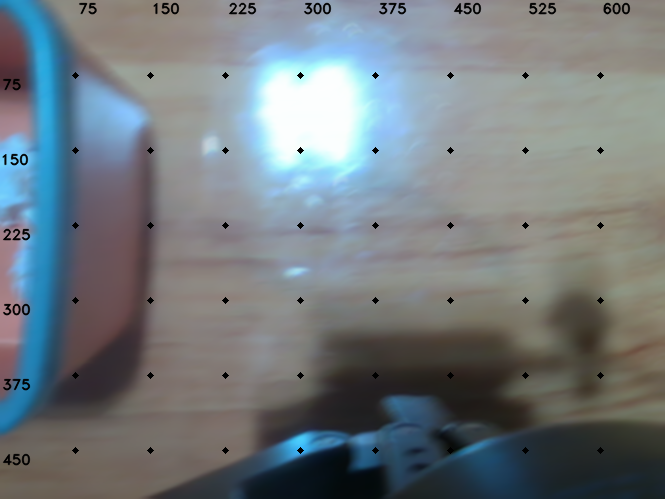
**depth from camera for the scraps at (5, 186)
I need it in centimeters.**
35.3 centimeters

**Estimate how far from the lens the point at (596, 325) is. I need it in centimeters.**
39.1 centimeters

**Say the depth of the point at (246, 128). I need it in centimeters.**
38.7 centimeters

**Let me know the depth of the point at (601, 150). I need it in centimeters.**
38.5 centimeters

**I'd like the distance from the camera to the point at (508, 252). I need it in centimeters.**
38.9 centimeters

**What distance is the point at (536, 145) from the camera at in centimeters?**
38.6 centimeters

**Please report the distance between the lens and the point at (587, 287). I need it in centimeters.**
39.0 centimeters

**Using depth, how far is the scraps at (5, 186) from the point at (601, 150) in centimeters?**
29.4 centimeters

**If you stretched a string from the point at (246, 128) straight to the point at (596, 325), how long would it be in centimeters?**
20.5 centimeters

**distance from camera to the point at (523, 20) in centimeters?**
38.2 centimeters

